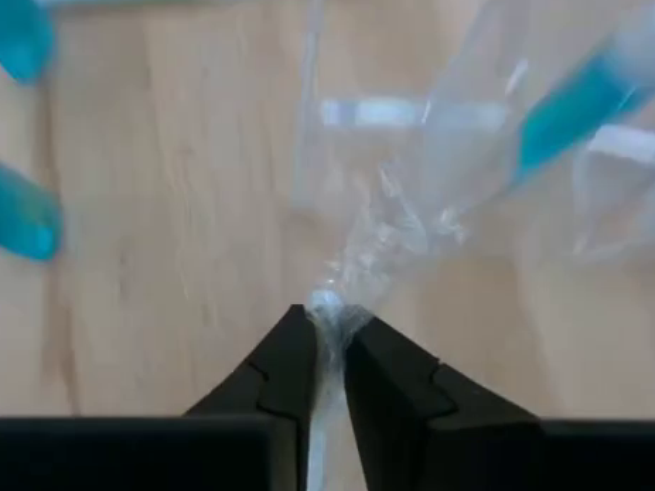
[request] Depth estimate for point (125, 218), please.
[1] 32 cm
[2] 19 cm
[reply] 2
[request] Identify whichever of point (425, 23) and point (290, 280) lies farther from the camera.
[1] point (290, 280)
[2] point (425, 23)
[reply] 2
[request] Point (286, 109) is how far from the camera?
[1] 20 cm
[2] 13 cm
[reply] 1
[request] What's the distance to point (279, 210) from the camera position?
[1] 19 cm
[2] 34 cm
[reply] 1
[request] Distance from camera to point (393, 88): does it exceed 29 cm?
[1] No
[2] Yes
[reply] 1
[request] Measure how far point (279, 210) and point (393, 88) are from each other.
[1] 12 cm
[2] 8 cm
[reply] 2
[request] From this vantage point, how far off is point (245, 85)?
[1] 36 cm
[2] 11 cm
[3] 20 cm
[reply] 3
